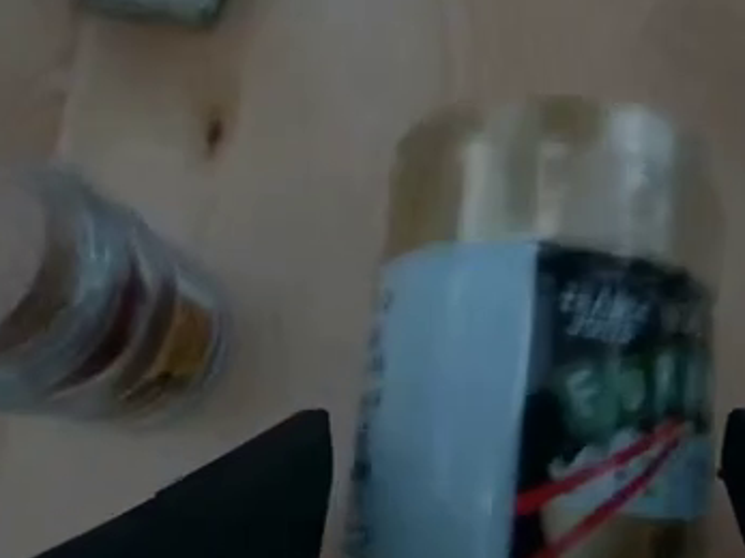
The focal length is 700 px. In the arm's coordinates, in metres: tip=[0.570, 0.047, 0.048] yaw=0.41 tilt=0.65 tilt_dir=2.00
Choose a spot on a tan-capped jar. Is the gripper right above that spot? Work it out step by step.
Tan-capped jar: pixel (548, 426)
Spot straight below the gripper: (530, 437)
Offset right in the image ≈ 0.001 m
Offset up in the image ≈ -0.001 m
Image right, in the arm's axes = (cos(yaw), sin(yaw)) = (cos(0.41), sin(0.41)) = (0.917, 0.399)
Image up, in the arm's axes = (-sin(yaw), cos(yaw)) = (-0.399, 0.917)
Move = offset right × image right + offset up × image up = 0.001 × (0.917, 0.399) + (-0.001) × (-0.399, 0.917) = (0.001, -0.001) m
New position = tip + move = (0.570, 0.047) + (0.001, -0.001) = (0.571, 0.046) m
Length of the move = √(0.001² + (-0.001)²) = 0.001 m
Lined up (within 0.02 m)? 0.001 < 0.02, so yes
